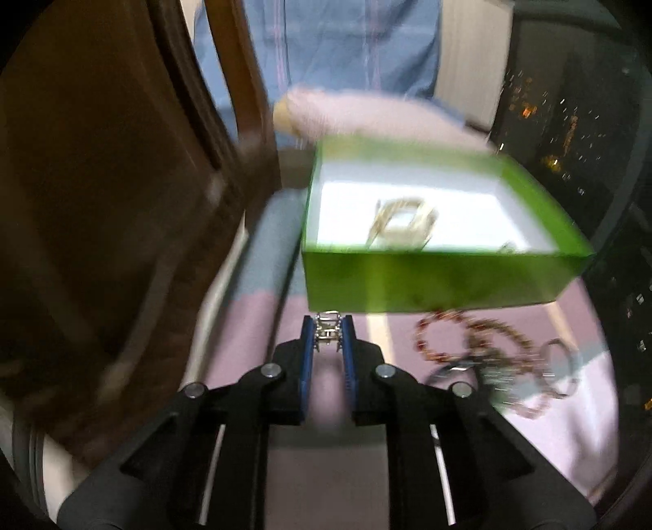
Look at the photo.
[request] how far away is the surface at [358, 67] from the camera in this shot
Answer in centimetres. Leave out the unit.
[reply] 71.5
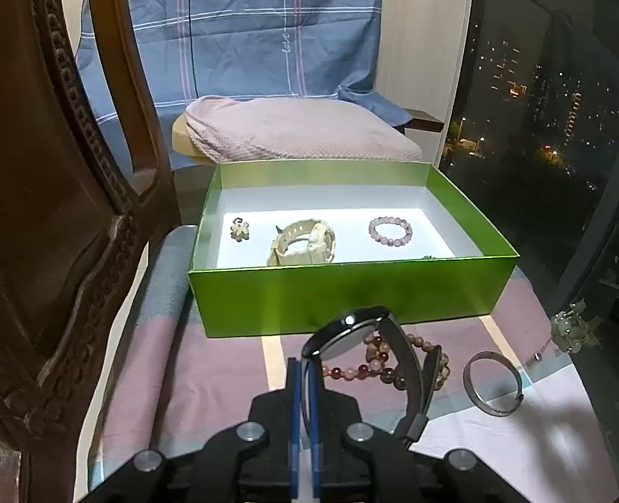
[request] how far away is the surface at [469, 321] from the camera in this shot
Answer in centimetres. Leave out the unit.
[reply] 28.6
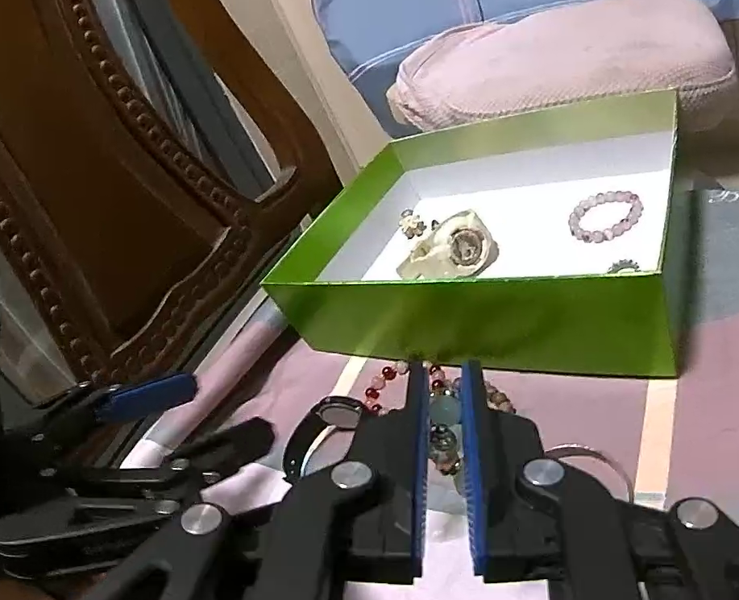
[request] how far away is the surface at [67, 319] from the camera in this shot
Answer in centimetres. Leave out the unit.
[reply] 30.8
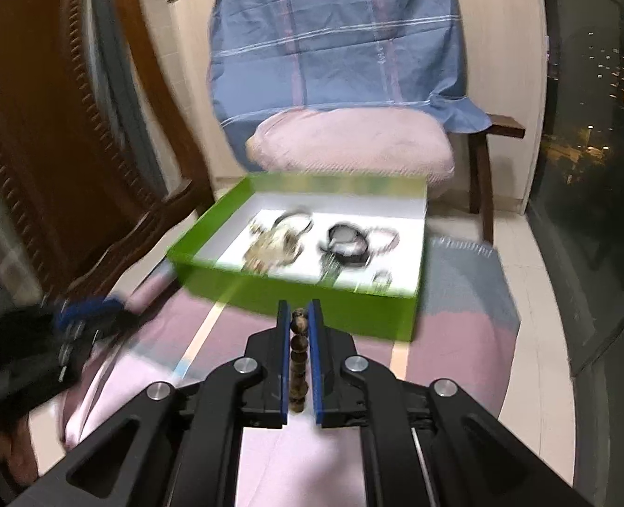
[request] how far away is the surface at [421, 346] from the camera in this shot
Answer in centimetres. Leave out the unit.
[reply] 24.7
